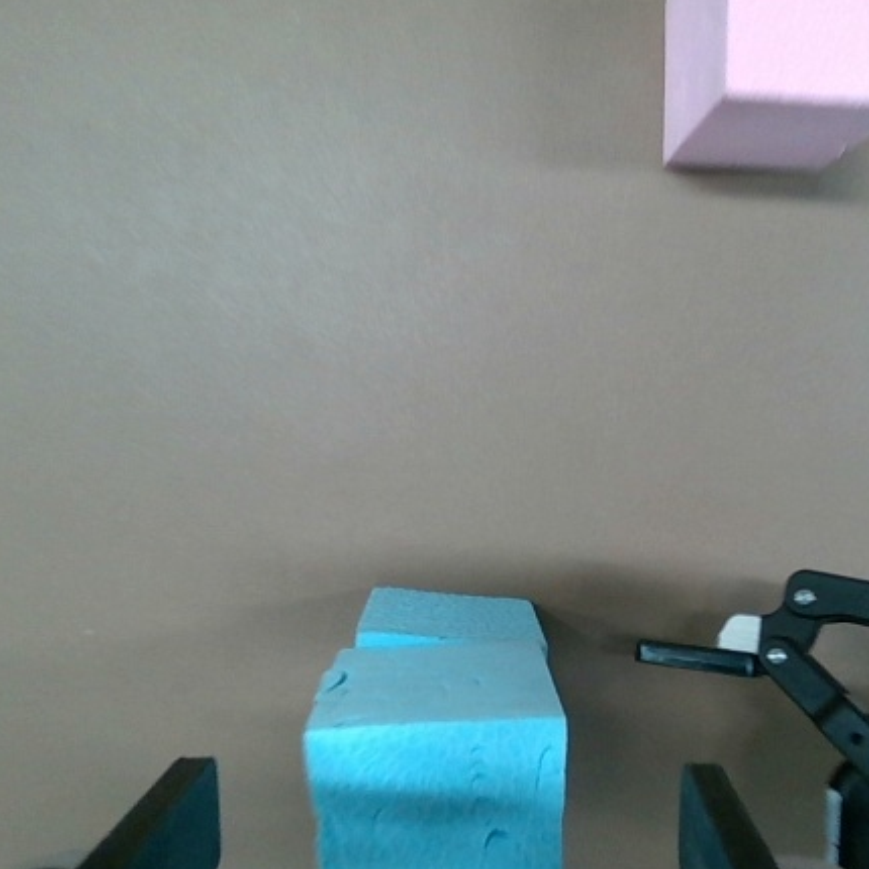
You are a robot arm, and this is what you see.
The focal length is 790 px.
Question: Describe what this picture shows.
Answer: Blue blocks sit between the dark fingers of a gripper over a plain greyish-brown surface, with a pink block at the upper right and a black jointed mechanism at the lower right.

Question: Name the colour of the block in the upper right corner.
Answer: The block in the upper right corner is pink.

Question: Is the top block at (439, 809) inside 2 cm of the manipulator's finger tips?
Answer: yes

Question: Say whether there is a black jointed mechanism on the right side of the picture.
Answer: Yes, there is a black jointed mechanism on the right side.

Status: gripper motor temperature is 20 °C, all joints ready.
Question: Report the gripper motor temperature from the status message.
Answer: 20 °C

